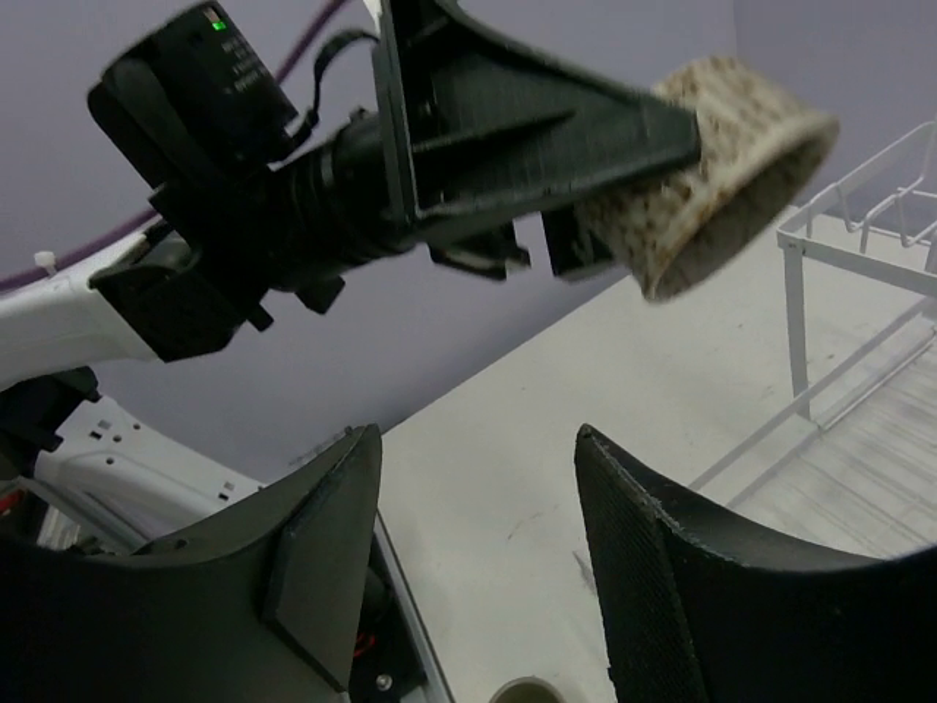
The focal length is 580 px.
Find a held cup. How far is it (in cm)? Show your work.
Location: (718, 161)
Endpoints: (636, 279), (768, 80)
Size in pixels = √((768 − 636)² + (279 − 80)²) = 239 px
Actual size ≈ 6.3 cm
Distance = focal length × actual size ÷ size in pixels = 580 × 6.3 ÷ 239 = 15.3 cm
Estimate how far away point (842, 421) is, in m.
0.536
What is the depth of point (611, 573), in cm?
11.6
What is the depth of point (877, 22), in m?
0.606
